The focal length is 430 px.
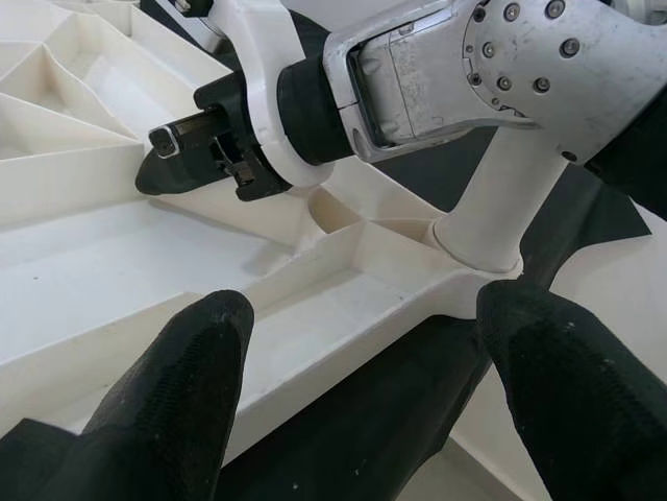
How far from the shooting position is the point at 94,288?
0.214m

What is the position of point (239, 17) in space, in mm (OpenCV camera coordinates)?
(-44, -102, 185)

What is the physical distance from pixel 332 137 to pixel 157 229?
13.1 centimetres

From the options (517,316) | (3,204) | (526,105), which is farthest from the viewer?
(3,204)

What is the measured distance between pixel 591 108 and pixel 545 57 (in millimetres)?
23

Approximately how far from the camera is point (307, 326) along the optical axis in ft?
0.778

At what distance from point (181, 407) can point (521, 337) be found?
6.3 centimetres

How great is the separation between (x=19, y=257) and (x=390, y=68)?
0.205 m

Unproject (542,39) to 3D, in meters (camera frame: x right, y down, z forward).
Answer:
(0.066, -0.069, 0.138)

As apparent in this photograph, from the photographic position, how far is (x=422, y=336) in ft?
0.852

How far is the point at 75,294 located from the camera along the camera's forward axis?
20.8cm

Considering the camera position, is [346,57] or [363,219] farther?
[363,219]

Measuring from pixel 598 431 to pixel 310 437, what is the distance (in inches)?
6.13

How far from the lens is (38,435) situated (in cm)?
5.7

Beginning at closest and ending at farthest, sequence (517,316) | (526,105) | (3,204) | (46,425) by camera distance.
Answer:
1. (46,425)
2. (517,316)
3. (526,105)
4. (3,204)

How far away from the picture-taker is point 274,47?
0.195 meters

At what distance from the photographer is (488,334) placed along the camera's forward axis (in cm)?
9.9

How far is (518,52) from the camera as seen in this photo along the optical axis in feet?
0.471

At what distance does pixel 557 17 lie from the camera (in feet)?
0.442

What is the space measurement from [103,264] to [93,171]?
0.200 ft

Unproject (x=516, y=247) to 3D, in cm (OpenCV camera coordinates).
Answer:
(10.9, -0.2, 26.2)

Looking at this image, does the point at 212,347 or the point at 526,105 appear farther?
the point at 526,105

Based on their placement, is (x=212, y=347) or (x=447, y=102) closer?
(x=212, y=347)
